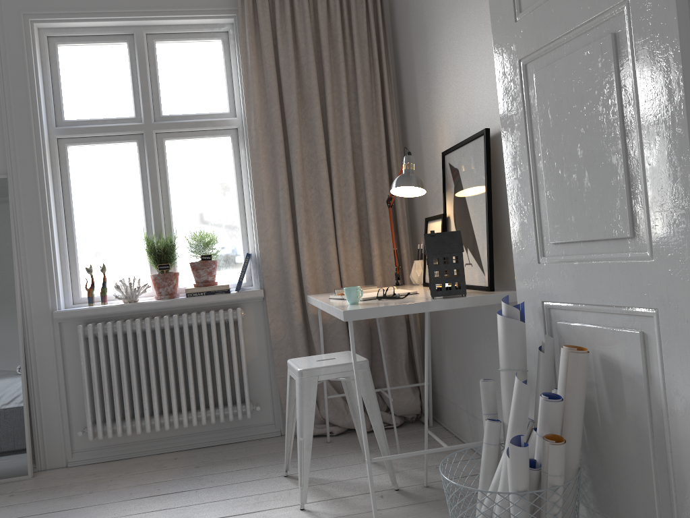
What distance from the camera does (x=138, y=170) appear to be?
11.0ft

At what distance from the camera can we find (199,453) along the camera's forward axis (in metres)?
3.15

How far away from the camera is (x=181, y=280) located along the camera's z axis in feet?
11.1

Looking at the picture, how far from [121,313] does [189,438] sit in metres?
0.77

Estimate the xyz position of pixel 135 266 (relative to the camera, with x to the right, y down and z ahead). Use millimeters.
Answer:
(-1174, 55, 3353)

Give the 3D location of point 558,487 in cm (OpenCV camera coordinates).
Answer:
(52, 57, 147)

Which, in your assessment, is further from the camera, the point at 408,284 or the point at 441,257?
the point at 408,284

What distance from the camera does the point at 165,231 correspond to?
336 cm

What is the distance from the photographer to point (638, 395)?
145cm

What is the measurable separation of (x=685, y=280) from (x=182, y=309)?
2.54 meters

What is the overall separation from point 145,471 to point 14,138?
1.83 m

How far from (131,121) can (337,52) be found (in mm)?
1213

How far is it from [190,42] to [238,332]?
1681 mm

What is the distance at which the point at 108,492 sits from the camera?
2696 mm

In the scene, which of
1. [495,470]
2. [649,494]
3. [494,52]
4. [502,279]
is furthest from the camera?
[502,279]

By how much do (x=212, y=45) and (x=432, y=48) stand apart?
1.34 meters

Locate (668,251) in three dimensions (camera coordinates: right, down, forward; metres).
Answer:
(0.72, -0.01, 1.34)

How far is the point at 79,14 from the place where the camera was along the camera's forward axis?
10.5ft

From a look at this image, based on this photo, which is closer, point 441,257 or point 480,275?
point 441,257

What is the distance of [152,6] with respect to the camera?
3250mm

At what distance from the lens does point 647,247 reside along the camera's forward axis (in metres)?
1.39

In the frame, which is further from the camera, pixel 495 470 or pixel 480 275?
pixel 480 275

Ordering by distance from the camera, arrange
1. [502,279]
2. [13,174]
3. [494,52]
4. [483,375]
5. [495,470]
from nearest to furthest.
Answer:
[495,470] < [494,52] < [502,279] < [483,375] < [13,174]
